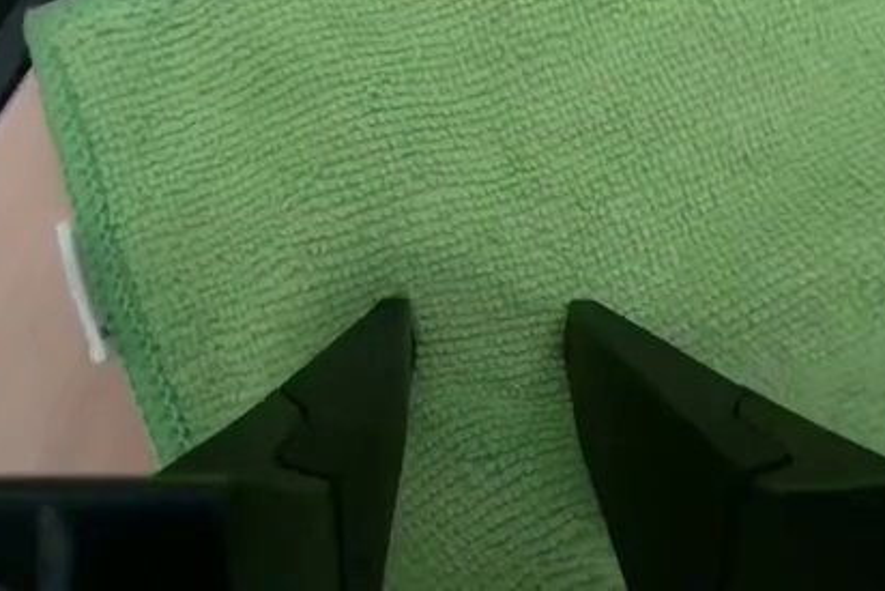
The left/right displacement of the green towel at (682, 67) relative to the tool tip is 3.2cm right.
The forward offset of the green towel at (682, 67) from the gripper's fingertips along the tool axis is 2.3cm.
